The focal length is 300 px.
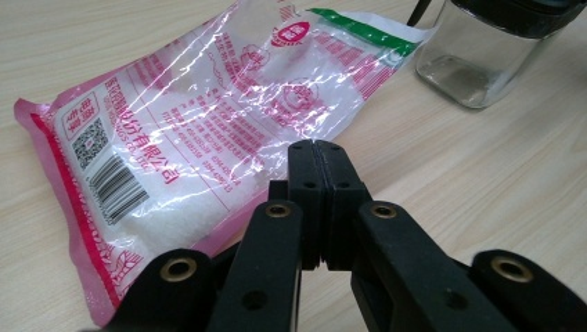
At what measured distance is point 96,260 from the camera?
137 millimetres

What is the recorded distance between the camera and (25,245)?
154mm

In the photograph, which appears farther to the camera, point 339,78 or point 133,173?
point 339,78

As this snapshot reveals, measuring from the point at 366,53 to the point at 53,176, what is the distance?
0.615 ft

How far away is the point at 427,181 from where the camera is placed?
0.200 meters

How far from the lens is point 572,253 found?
178 millimetres

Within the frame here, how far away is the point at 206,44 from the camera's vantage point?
173 millimetres

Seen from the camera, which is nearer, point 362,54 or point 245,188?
point 245,188

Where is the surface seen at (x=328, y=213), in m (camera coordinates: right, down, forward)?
(0.010, 0.013, 0.082)

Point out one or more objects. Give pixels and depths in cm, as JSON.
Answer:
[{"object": "pink bag", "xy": [209, 116], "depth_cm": 17.0}]

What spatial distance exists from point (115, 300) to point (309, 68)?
15.4 cm

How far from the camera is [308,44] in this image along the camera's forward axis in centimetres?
19.0

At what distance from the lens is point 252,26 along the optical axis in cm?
19.0

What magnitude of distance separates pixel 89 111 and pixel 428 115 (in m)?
0.234

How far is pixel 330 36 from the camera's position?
0.192m

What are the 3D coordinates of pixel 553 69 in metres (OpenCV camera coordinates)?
(0.259, -0.096, 0.298)

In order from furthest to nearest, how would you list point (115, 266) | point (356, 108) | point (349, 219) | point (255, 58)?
point (255, 58) > point (356, 108) > point (115, 266) > point (349, 219)

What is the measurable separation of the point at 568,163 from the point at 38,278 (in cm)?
34.2
